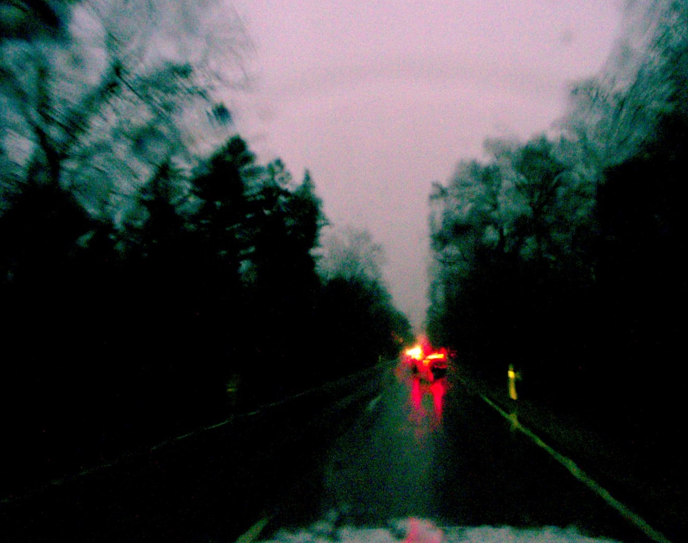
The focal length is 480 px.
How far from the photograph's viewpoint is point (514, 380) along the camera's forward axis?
44.2 feet

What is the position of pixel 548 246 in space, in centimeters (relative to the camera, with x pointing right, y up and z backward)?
(1395, 175, -3148)

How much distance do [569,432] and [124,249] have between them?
27.3 meters

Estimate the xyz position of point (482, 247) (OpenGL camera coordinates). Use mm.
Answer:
(11905, 2077, -40211)

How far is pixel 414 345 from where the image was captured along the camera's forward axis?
1070 inches

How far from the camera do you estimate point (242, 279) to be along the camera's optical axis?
36156 mm

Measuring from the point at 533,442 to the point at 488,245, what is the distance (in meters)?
34.5

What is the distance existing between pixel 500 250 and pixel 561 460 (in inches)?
1347

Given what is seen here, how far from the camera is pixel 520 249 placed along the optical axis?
37.3 metres

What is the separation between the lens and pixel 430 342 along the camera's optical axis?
27088 mm

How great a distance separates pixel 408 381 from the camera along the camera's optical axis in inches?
1055

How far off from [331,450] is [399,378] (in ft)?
67.0

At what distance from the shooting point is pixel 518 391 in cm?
1340

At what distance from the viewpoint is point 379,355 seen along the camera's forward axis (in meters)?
62.8

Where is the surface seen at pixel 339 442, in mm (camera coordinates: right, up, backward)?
(-54, -2732, -7640)

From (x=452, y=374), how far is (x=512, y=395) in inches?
534

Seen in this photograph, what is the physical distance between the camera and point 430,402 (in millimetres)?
26351

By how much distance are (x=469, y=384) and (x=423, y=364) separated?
739 cm
